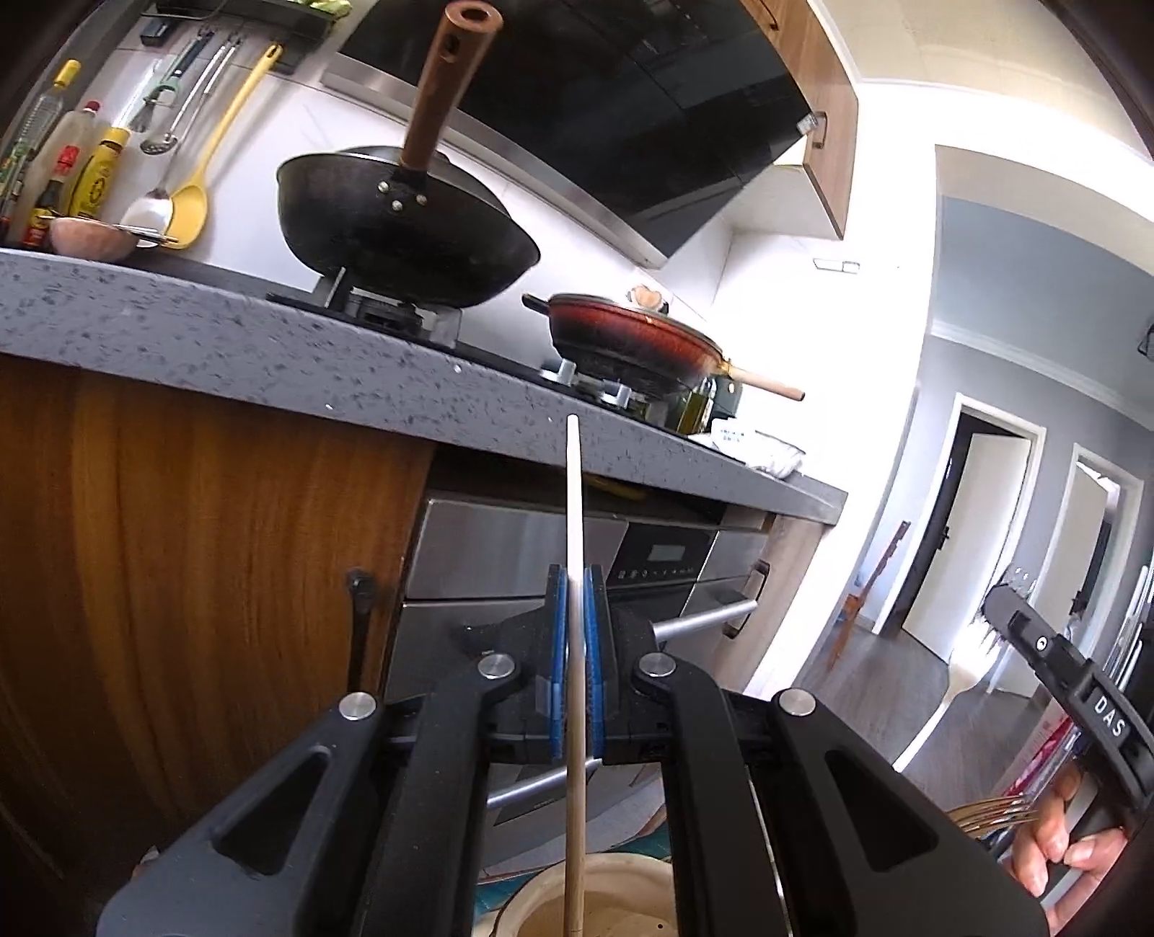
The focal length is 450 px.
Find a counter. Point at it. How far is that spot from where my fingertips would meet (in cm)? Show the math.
Where the fingertips would meet: pixel (570, 588), depth: about 13.1 cm
Counter: pixel (216, 332), depth: about 13.1 cm
Ahead = object depth - fingertip depth = 13.1 - 13.1 = 0.0 cm
Right of the fingertips: about -14.5 cm
Down from the fingertips: about -9.2 cm
Straight-line distance = sqrt(ahead^2 + right^2 + down^2) = sqrt(0.0^2 + (-14.5)^2 + (-9.2)^2) = 17.2 cm
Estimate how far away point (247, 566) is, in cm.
19.3
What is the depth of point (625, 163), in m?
0.756
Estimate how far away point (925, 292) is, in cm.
80.6
